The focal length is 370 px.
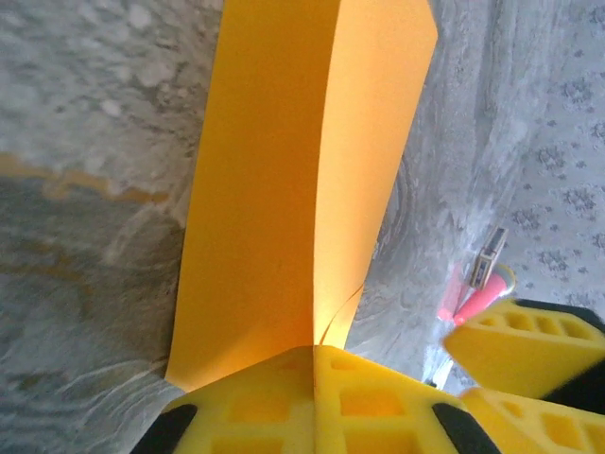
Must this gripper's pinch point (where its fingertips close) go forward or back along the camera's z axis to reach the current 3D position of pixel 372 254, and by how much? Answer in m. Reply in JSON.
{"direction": "forward", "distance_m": 0.071}

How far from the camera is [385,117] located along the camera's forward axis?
124mm

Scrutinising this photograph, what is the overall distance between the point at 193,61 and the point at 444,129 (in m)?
0.155

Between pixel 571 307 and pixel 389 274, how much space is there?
0.083 metres

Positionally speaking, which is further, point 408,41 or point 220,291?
point 408,41

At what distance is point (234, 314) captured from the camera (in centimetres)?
8.1

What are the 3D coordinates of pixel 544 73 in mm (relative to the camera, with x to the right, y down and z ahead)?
(276, -180, 427)

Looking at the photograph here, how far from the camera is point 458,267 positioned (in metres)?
0.390

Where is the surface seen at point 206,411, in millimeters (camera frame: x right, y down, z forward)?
(-17, 31, 61)

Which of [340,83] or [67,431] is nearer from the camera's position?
[67,431]

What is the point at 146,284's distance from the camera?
0.069m

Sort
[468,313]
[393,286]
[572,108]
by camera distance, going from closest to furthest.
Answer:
1. [393,286]
2. [468,313]
3. [572,108]

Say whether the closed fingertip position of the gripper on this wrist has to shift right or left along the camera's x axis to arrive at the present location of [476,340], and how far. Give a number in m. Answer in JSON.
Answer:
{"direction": "right", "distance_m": 0.071}

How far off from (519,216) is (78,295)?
74.8 centimetres

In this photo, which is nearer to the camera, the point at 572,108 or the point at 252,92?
the point at 252,92

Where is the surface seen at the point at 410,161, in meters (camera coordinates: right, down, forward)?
(0.045, -0.029, 0.163)

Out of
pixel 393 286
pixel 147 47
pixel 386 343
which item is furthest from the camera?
pixel 386 343

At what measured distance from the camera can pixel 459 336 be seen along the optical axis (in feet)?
0.516

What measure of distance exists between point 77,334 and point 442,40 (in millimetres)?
155

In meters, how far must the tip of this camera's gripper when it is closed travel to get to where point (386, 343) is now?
0.163

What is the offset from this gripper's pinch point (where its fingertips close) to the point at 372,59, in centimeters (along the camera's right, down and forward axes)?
(1.7, -8.2, 1.0)

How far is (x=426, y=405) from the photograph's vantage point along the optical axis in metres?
0.062

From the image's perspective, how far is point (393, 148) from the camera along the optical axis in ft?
0.462

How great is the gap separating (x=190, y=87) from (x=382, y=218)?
0.358 ft

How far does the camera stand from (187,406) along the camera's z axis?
6.3 cm

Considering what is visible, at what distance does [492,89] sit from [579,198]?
513mm

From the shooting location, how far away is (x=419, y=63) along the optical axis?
13.4 centimetres
